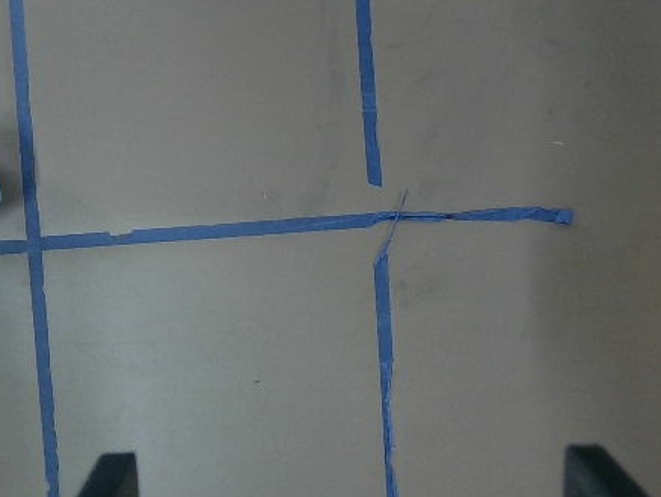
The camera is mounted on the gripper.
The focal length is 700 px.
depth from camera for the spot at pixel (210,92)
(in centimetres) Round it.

48

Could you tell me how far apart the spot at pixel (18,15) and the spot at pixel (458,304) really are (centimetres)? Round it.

37

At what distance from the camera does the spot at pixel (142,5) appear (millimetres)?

478

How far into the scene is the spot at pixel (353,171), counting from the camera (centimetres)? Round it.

49

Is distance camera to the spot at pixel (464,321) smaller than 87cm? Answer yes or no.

yes

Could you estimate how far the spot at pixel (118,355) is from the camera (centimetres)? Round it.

50

